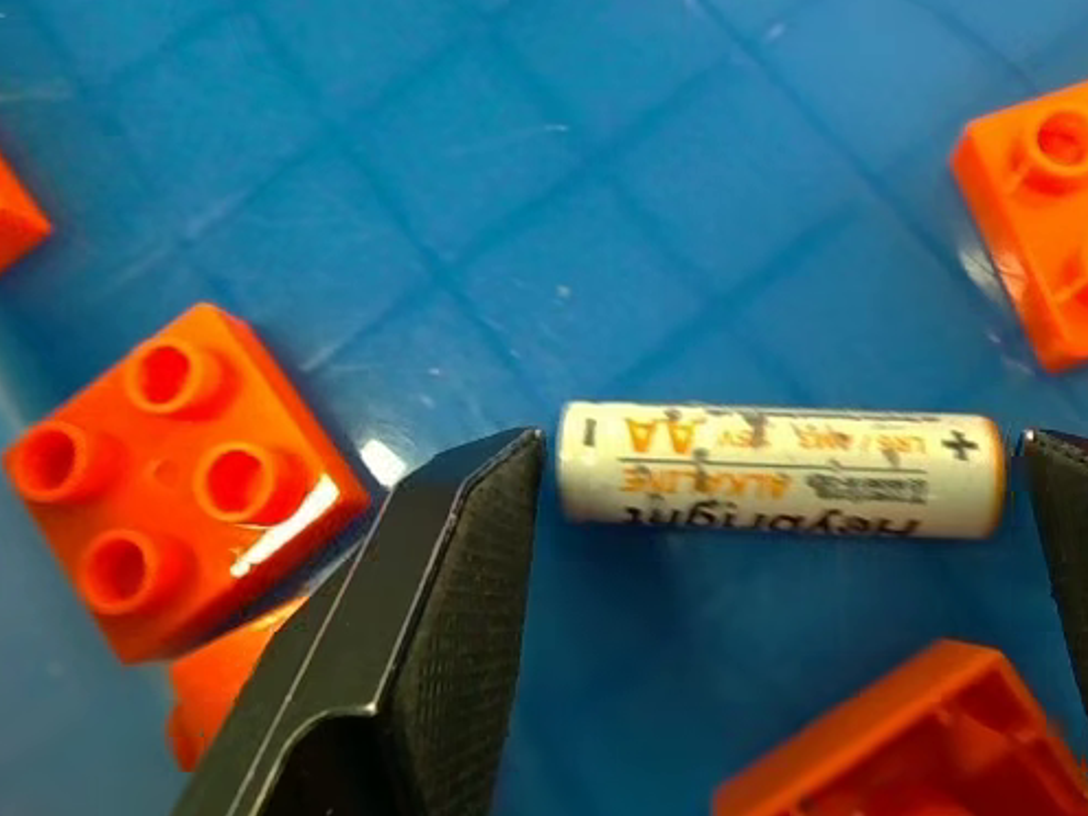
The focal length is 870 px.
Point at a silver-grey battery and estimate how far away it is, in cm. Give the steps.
Pixel: (775, 470)
Endpoints: (557, 462), (1006, 478)
Apparent size = √((1006 - 557)² + (478 - 462)²) = 449 px
Physical size ≈ 5.2 cm
Distance from the camera = focal length · physical size / apparent size = 870 · 5.2 / 449 = 10.1 cm
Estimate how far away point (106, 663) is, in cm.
10.4
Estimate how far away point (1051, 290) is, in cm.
10.5
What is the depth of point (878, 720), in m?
0.087
